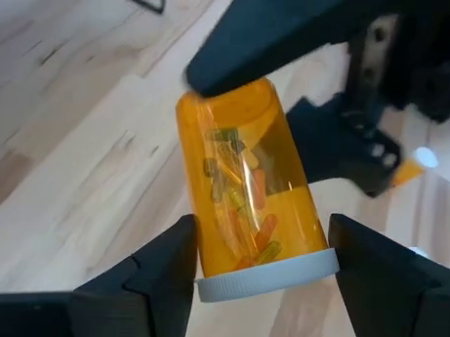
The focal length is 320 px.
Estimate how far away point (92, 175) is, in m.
0.306
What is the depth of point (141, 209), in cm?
30.3
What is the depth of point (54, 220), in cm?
27.8
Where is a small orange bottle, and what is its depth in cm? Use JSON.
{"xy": [265, 254], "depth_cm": 8.6}
